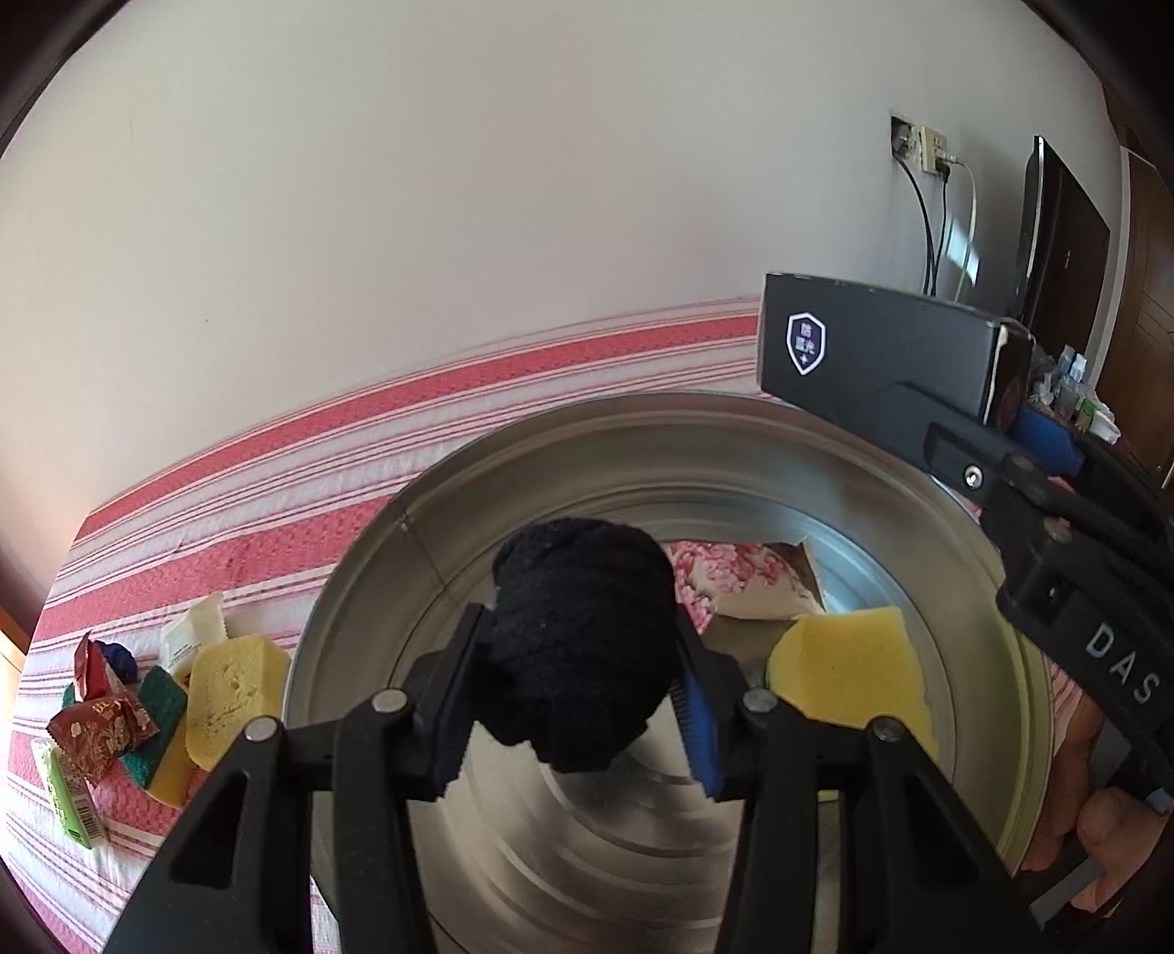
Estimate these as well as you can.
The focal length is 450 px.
Q: Please state where the black knitted ball is relative to the camera as three numbers (x, y, z) in inches, using axes x right, y down, z forward.
A: (0.0, 1.4, 3.5)
